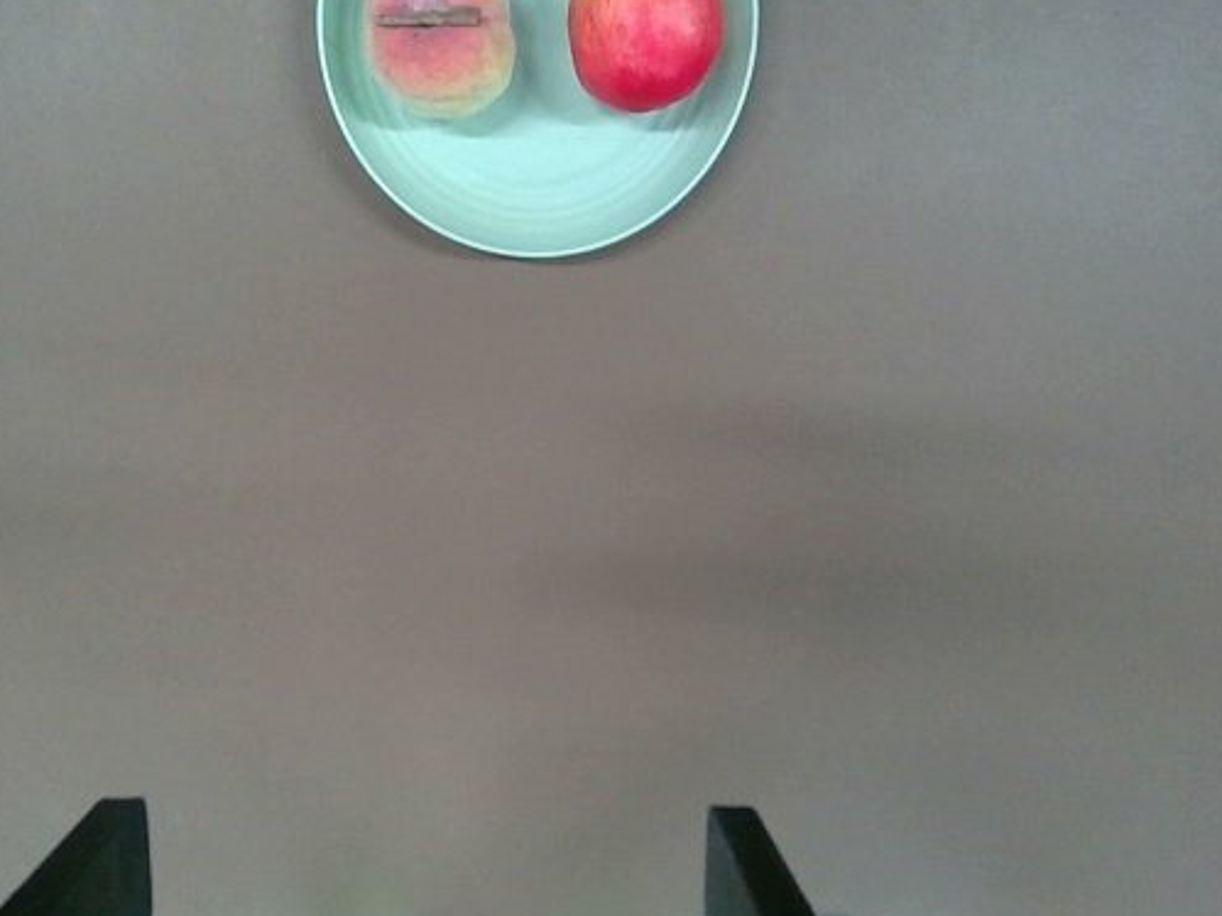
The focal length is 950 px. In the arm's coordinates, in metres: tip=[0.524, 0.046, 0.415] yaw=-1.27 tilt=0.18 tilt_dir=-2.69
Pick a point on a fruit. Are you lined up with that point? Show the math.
Fruit: pixel (647, 13)
Going straight down, the gripper lands at: (454, 381)
Gap right in the picture ≈ 0.096 m
Gap up in the picture ≈ 0.188 m
Picture right, in the arm's axes = (cos(yaw), sin(yaw)) = (cos(-1.27), sin(-1.27)) = (0.296, -0.955)
Picture up, in the arm's axes = (-sin(yaw), cos(yaw)) = (0.955, 0.296)
Move = gap right × picture right + gap up × picture up = 0.096 × (0.296, -0.955) + 0.188 × (0.955, 0.296) = (0.208, -0.036) m
New position = tip + move = (0.524, 0.046) + (0.208, -0.036) = (0.732, 0.010) m
Length of the move = √(0.208² + (-0.036)²) = 0.211 m
Lined up (within 0.02 m)? 0.211 ≥ 0.02, so no
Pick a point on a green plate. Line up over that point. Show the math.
Green plate: pixel (554, 172)
Going straight down, the gripper lands at: (454, 381)
Gap right in the picture ≈ 0.059 m
Gap up in the picture ≈ 0.118 m
Picture right, in the arm's axes = (cos(yaw), sin(yaw)) = (cos(-1.27), sin(-1.27)) = (0.296, -0.955)
Picture up, in the arm's axes = (-sin(yaw), cos(yaw)) = (0.955, 0.296)
Move = gap right × picture right + gap up × picture up = 0.059 × (0.296, -0.955) + 0.118 × (0.955, 0.296) = (0.130, -0.021) m
New position = tip + move = (0.524, 0.046) + (0.130, -0.021) = (0.654, 0.025) m
Length of the move = √(0.130² + (-0.021)²) = 0.132 m
Lined up before the move (within 0.02 m)? 0.132 ≥ 0.02, so no
